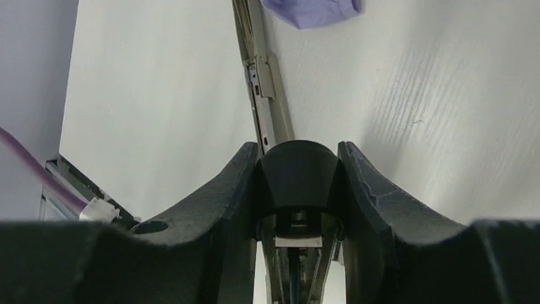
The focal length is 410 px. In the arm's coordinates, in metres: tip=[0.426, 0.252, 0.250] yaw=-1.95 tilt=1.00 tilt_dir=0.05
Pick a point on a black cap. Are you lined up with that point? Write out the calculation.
Black cap: pixel (298, 172)
Where the gripper would land, going straight down: (451, 118)
Error right in the image ≈ 0.012 m (as if seen from straight overhead; perspective puts the point's pixel left of the landing spot)
Error up in the image ≈ -0.005 m
Image right, in the arm's axes = (cos(yaw), sin(yaw)) = (cos(-1.95), sin(-1.95)) = (-0.370, -0.929)
Image up, in the arm's axes = (-sin(yaw), cos(yaw)) = (0.929, -0.370)
Move = error right × image right + error up × image up = 0.012 × (-0.370, -0.929) + (-0.005) × (0.929, -0.370) = (-0.009, -0.009) m
Goal = tip + move = (0.426, 0.252) + (-0.009, -0.009) = (0.417, 0.243) m
Distance to move = √((-0.009)² + (-0.009)²) = 0.013 m
Lined up (within 0.02 m)? 0.013 < 0.02, so yes
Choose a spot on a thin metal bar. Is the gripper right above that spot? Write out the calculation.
Thin metal bar: pixel (251, 54)
Where the gripper would land, going straight down: (451, 118)
Error right in the image ≈ -0.205 m
Error up in the image ≈ 0.064 m
Image right, in the arm's axes = (cos(yaw), sin(yaw)) = (cos(-1.95), sin(-1.95)) = (-0.370, -0.929)
Image up, in the arm's axes = (-sin(yaw), cos(yaw)) = (0.929, -0.370)
Move = error right × image right + error up × image up = -0.205 × (-0.370, -0.929) + 0.064 × (0.929, -0.370) = (0.135, 0.167) m
Goal = tip + move = (0.426, 0.252) + (0.135, 0.167) = (0.561, 0.419) m
Distance to move = √(0.135² + 0.167²) = 0.215 m
Lined up (within 0.02 m)? 0.215 ≥ 0.02, so no
